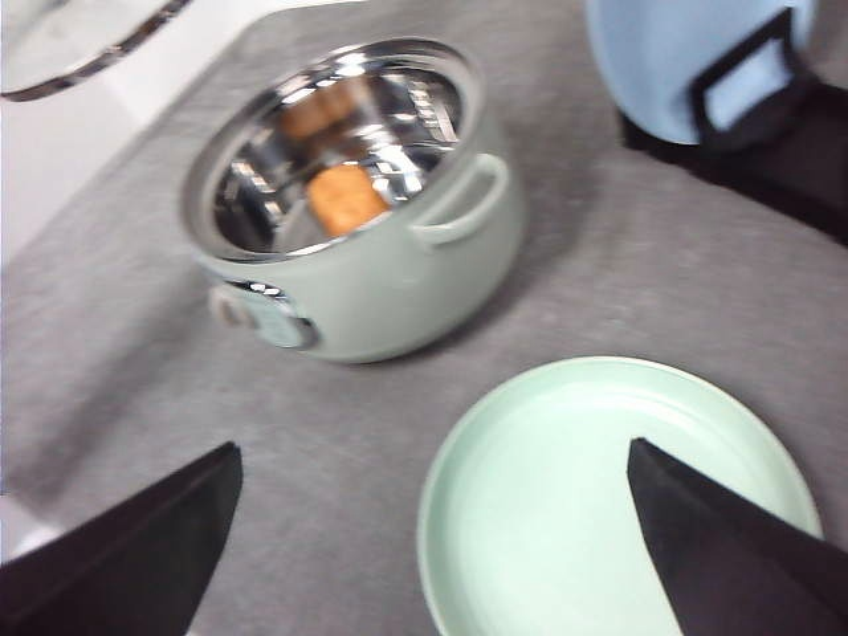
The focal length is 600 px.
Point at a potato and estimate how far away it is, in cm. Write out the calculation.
Location: (346, 196)
Opposite edges: (315, 214), (370, 180)
Span in the image = √((370 − 315)² + (214 − 180)²) = 65 px
Real span ≈ 4.9 cm
Distance from the camera = focal length × real span ÷ span in the image = 600 × 4.9 ÷ 65 = 45.2 cm
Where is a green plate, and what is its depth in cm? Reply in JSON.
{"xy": [616, 504], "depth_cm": 33.1}
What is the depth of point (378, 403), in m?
0.439
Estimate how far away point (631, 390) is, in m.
0.360
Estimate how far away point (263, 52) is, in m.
0.921
